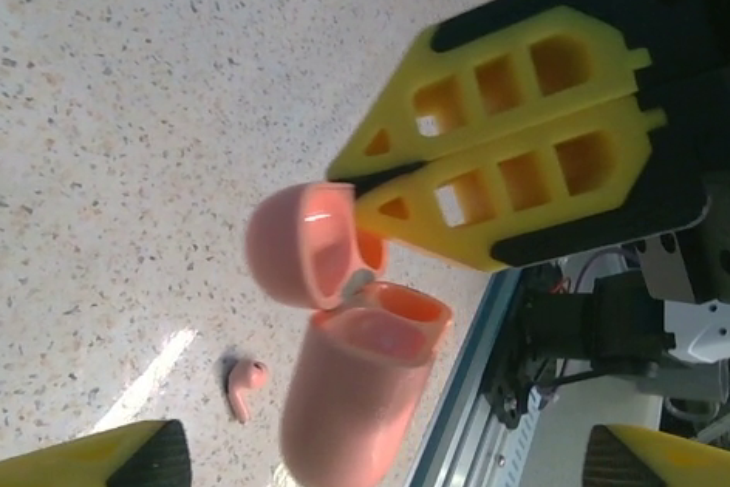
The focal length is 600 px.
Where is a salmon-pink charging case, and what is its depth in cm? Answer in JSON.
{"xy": [375, 333], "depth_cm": 10.3}
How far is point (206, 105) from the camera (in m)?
0.302
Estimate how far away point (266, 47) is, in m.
0.338
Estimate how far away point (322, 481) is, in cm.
9.9
